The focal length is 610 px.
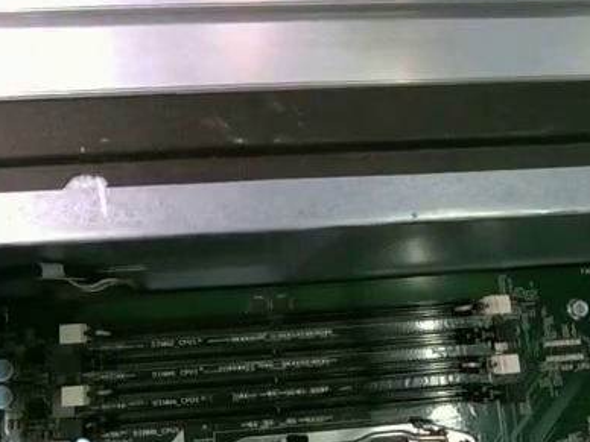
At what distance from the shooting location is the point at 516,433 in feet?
0.74

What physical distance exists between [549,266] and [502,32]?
11.7 centimetres

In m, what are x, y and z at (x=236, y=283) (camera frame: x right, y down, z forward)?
(-0.021, 0.022, 0.213)

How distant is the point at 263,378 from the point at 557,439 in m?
0.11

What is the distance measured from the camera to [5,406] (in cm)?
19.4

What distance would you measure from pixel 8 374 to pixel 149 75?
0.14 metres

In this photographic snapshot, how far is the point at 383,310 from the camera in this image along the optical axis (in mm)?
227

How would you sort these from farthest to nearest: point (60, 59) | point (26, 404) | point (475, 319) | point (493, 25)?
1. point (493, 25)
2. point (60, 59)
3. point (475, 319)
4. point (26, 404)

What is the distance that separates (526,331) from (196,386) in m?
0.13

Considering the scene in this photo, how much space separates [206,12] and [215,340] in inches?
5.76

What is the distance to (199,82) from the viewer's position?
26.1 cm

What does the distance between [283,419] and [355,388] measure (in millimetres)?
28

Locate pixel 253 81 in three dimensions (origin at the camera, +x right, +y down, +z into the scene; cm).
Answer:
(-1.9, -6.1, 26.6)

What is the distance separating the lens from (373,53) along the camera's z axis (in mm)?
277

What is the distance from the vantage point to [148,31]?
0.26 meters

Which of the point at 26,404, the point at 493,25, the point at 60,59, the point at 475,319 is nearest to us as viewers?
the point at 26,404

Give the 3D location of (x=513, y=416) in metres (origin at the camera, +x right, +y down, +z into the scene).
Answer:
(0.080, 0.072, 0.227)

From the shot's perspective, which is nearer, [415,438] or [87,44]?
[415,438]

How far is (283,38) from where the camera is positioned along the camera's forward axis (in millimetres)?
272

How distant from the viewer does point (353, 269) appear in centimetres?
20.3

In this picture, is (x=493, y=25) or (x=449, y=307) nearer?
(x=449, y=307)

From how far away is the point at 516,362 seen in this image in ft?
0.70

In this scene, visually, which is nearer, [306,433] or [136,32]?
[306,433]
